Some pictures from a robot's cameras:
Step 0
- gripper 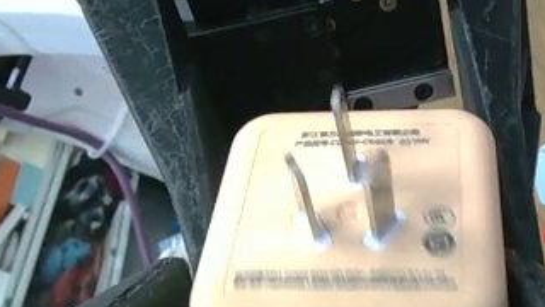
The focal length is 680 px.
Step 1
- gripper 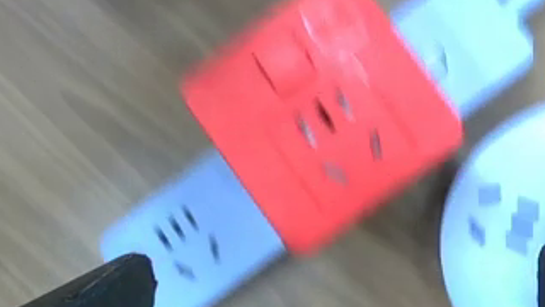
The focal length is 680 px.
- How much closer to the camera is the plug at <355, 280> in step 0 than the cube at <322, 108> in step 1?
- 63 millimetres.
